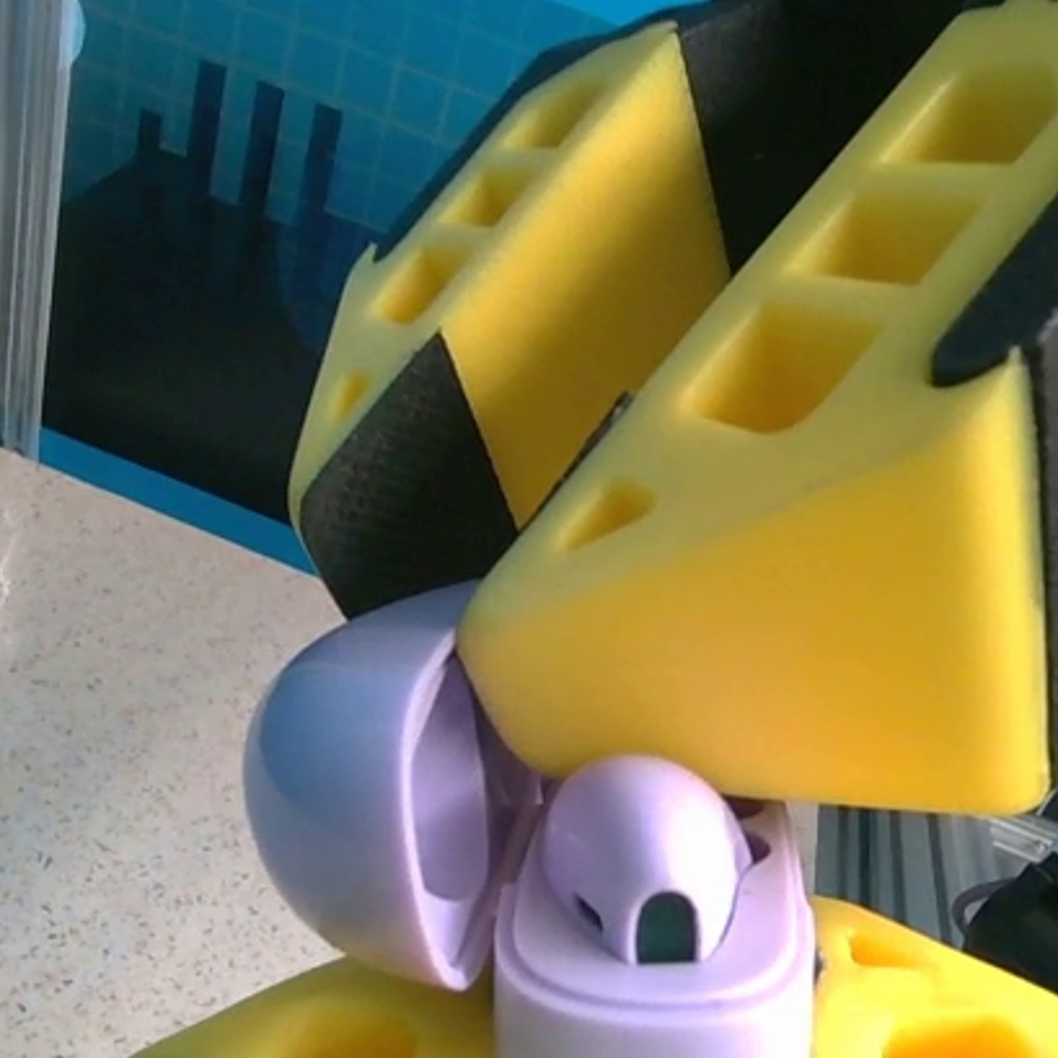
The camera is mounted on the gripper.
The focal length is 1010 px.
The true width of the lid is 19 mm.
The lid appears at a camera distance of 60 mm.
